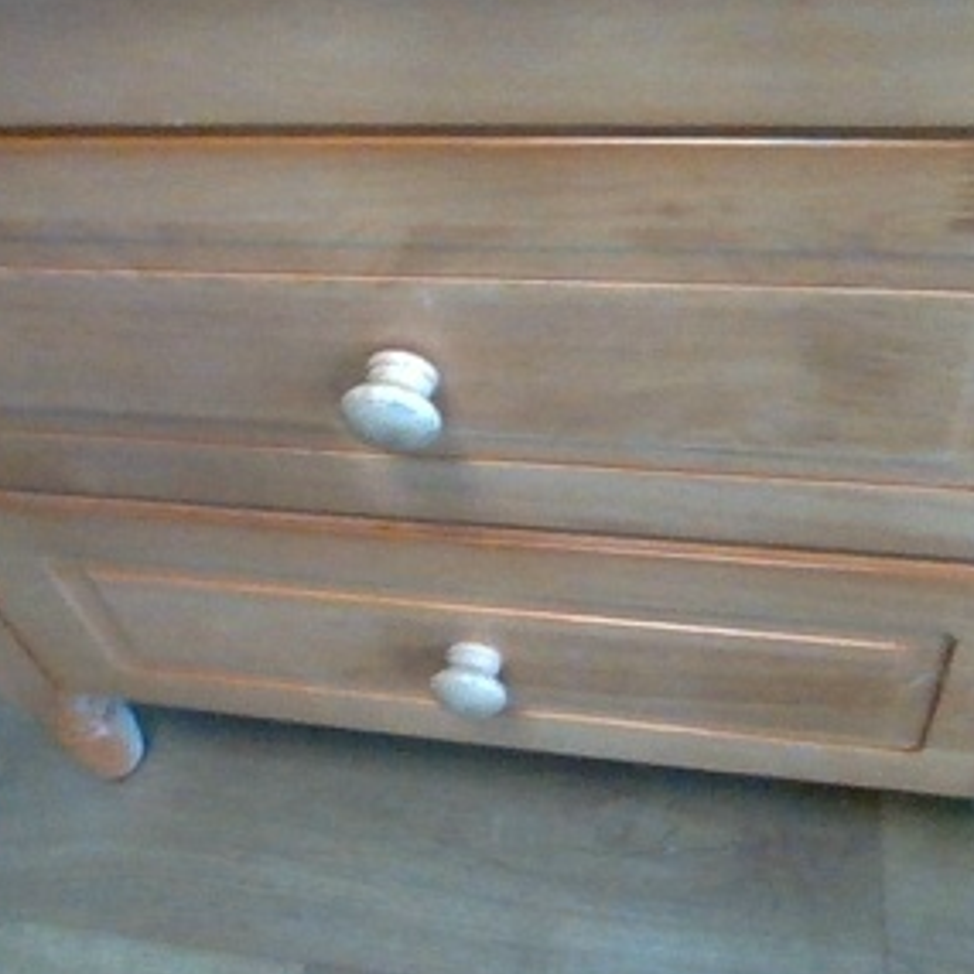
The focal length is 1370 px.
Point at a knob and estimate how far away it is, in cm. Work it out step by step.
Location: (384, 408)
Edges: (393, 350), (393, 449)
Size in pixels = 449 - 350 = 99 px
Actual size ≈ 2.4 cm
Depth = focal length × actual size / size in pixels = 1370 × 2.4 / 99 = 33.2 cm
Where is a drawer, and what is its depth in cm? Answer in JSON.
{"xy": [668, 654], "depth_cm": 43.3}
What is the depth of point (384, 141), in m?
0.286
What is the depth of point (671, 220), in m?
0.286
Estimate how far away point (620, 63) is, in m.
0.256
